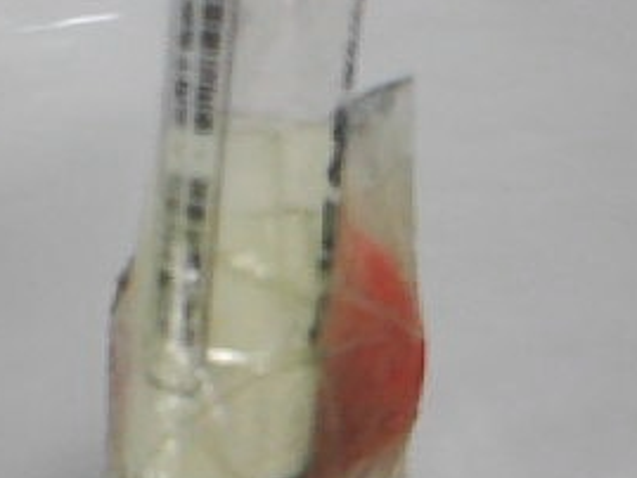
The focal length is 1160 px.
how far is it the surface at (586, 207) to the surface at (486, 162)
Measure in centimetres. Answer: about 2.5 cm
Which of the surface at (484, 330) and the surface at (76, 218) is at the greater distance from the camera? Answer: the surface at (484, 330)
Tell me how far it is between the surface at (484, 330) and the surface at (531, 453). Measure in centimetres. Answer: about 3.0 cm
